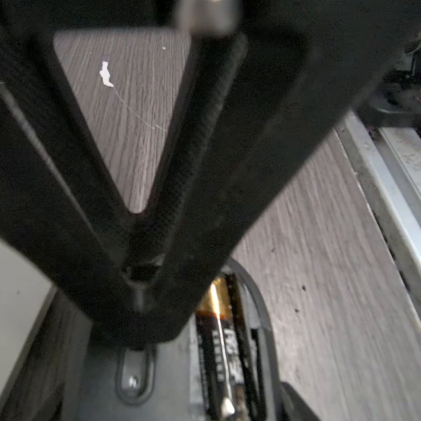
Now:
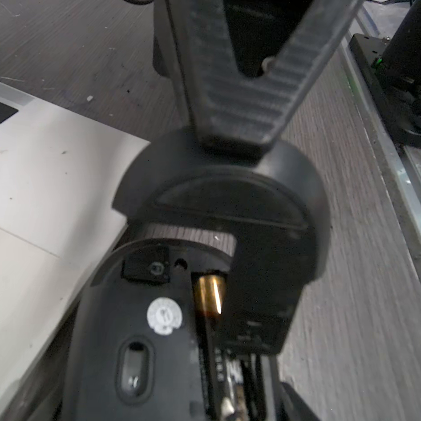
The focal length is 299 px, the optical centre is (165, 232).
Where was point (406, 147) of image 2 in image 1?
[383, 129]
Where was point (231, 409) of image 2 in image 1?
moved
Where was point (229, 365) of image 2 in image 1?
moved
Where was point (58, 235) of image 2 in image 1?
out of view
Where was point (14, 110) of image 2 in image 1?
out of view
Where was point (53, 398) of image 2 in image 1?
on the gripper
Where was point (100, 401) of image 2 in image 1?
moved
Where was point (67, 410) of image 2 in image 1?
on the gripper
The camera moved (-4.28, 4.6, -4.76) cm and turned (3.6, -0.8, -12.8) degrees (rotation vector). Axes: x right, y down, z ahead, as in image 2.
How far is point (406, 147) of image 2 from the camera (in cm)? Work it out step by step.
In image 1: (383, 129)
Lens distortion: small, but non-square pixels can throw off triangulation
Estimated depth ≈ 23.5 cm
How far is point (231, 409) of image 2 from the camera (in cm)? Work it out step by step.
In image 1: it moved, so can't triangulate
Estimated depth ≈ 7.4 cm
